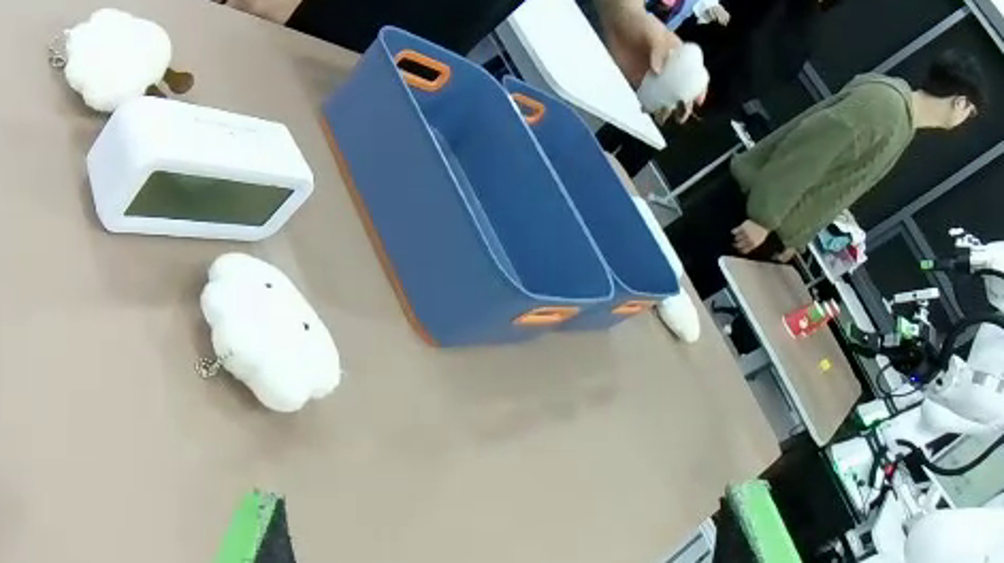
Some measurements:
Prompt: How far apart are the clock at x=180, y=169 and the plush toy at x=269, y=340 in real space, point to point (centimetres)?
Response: 10.7 cm

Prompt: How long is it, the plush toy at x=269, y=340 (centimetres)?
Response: 9.5 cm

